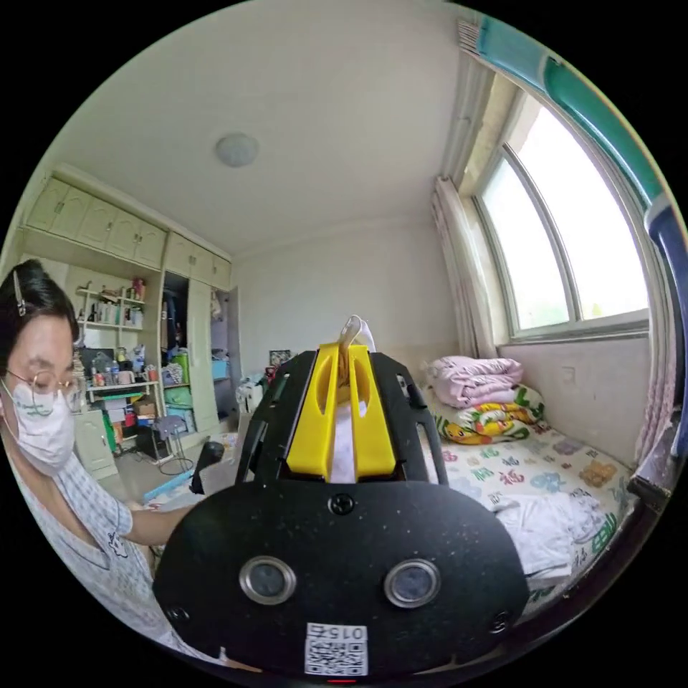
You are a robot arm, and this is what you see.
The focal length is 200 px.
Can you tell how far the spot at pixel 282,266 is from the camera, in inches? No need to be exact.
Roughly 147 in.
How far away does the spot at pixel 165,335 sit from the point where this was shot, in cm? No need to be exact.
250 cm.
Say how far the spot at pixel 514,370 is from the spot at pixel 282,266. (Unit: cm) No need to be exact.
Somewhere around 404 cm.
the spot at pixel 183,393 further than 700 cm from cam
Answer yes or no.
no
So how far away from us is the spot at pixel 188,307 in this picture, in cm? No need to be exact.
Approximately 295 cm.
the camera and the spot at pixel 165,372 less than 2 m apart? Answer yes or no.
no
